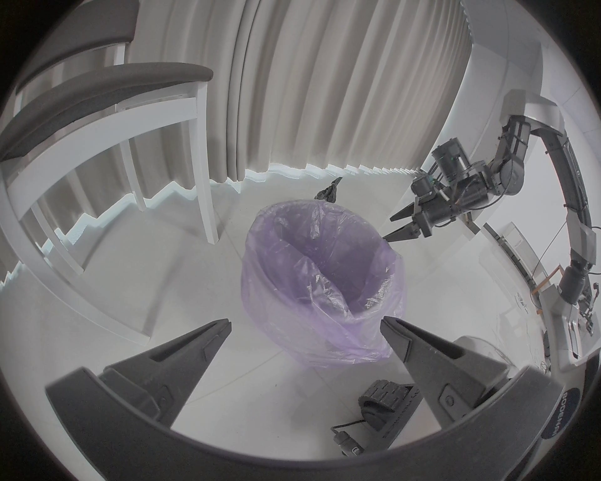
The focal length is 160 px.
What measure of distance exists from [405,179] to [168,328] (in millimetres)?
2169

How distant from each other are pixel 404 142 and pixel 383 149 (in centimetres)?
38.8

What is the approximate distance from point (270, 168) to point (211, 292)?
77.2 centimetres

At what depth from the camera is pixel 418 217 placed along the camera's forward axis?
26.5 centimetres

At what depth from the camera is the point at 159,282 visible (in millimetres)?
359

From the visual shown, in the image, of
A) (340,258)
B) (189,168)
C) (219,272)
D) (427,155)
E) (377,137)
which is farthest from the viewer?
(427,155)

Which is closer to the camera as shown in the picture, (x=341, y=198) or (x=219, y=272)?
(x=219, y=272)

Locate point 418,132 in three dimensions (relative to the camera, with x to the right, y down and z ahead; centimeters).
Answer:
(130.3, -119.3, 130.4)

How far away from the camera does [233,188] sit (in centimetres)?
71.5

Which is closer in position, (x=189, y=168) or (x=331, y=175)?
(x=189, y=168)

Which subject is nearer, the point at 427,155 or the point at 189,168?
the point at 189,168

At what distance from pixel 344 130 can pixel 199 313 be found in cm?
118.4

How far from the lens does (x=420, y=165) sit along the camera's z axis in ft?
6.66

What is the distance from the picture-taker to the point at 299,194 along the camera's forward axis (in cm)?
79.6

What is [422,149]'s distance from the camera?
5.493 ft

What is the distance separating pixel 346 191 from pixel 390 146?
87.1 centimetres

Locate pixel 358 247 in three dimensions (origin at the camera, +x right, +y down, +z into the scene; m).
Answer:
(0.120, 0.012, 0.316)

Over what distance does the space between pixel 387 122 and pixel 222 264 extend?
145.4cm

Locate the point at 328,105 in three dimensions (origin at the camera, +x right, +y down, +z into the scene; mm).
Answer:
(151, -718, 694)

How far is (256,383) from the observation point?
0.27 m

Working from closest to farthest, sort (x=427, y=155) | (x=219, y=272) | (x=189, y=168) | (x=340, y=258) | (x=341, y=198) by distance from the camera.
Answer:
(x=340, y=258), (x=219, y=272), (x=189, y=168), (x=341, y=198), (x=427, y=155)

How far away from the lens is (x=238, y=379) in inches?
10.57

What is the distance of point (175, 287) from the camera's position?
0.37 metres
